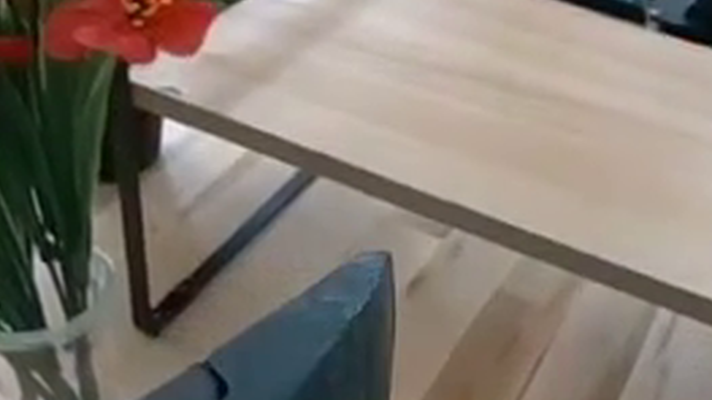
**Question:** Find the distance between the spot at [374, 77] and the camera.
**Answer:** 39.2 cm

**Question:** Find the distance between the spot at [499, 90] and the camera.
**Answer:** 39.2 cm

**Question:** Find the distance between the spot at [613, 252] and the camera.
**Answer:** 30.9 cm

